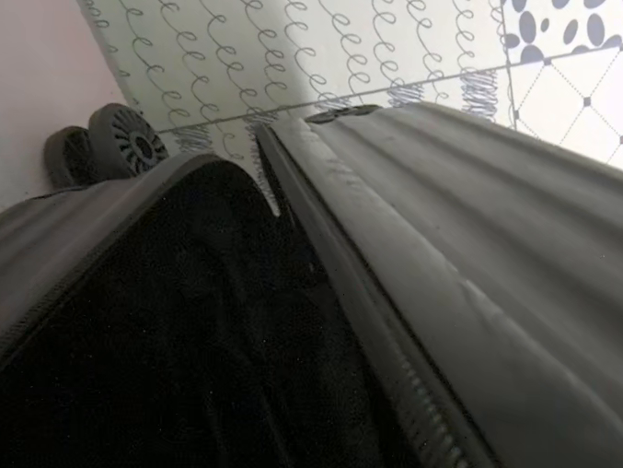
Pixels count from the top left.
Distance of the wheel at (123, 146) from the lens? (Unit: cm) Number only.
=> 40.4
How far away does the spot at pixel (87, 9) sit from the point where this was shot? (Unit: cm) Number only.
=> 50.1
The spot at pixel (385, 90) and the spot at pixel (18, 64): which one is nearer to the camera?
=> spot at pixel (18, 64)
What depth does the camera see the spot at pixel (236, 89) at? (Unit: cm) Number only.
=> 51.1
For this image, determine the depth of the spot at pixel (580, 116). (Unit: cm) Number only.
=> 46.6
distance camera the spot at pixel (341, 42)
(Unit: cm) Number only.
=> 48.1
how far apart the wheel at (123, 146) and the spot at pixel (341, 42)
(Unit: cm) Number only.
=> 16.8
